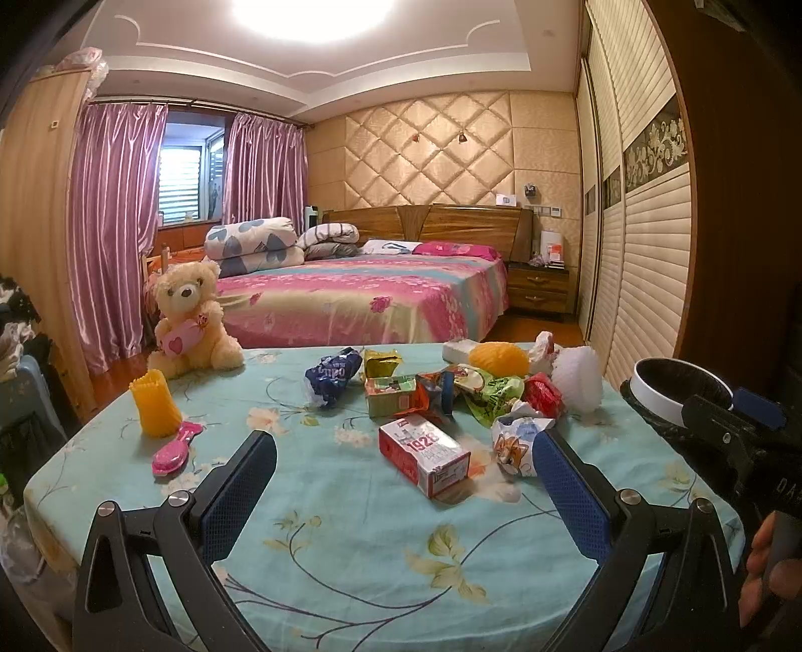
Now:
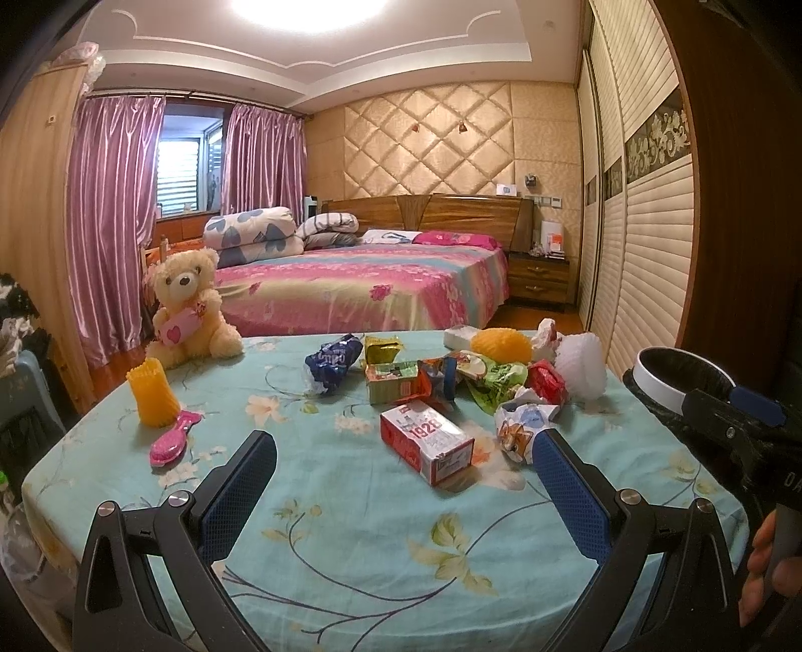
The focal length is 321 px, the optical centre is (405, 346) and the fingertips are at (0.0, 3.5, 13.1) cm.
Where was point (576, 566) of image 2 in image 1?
[571, 574]
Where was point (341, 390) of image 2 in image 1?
[341, 403]
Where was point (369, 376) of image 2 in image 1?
[368, 390]
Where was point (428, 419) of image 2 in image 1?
[426, 432]
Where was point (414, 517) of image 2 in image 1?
[411, 528]
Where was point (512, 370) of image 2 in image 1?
[508, 384]
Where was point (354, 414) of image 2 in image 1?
[353, 427]
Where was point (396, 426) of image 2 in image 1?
[394, 440]
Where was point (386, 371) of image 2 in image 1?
[385, 385]
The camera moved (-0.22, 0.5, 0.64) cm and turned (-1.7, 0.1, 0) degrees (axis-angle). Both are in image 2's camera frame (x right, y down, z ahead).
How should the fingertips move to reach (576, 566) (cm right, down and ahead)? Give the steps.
Match in image 1: (571, 574)
Lens distortion: too large to triangulate
Depth by eye ≈ 15.1 cm
Right of the camera ≈ 11.3 cm
Down from the camera ≈ 14.6 cm
Offset = (right, down, depth) − fingertips = (11.3, 14.6, 15.1) − (0.0, 3.5, 13.1) = (11.3, 11.1, 2.0) cm
Would the fingertips close on that exact spot? no
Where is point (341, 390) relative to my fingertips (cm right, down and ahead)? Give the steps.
Match in image 1: (341, 403)
Lens distortion: small
With the camera's turn undone = (341, 403) rotated by (1.7, -0.1, 0) degrees = (341, 393)
Parallax in y = 393 − 390 = 3 px, too small to triangulate
Depth by eye ≈ 38.2 cm
Right of the camera ≈ -7.7 cm
Down from the camera ≈ 5.4 cm
Offset = (right, down, depth) − fingertips = (-7.7, 5.4, 38.2) − (0.0, 3.5, 13.1) = (-7.7, 1.9, 25.1) cm
Would the fingertips close on that exact spot? no
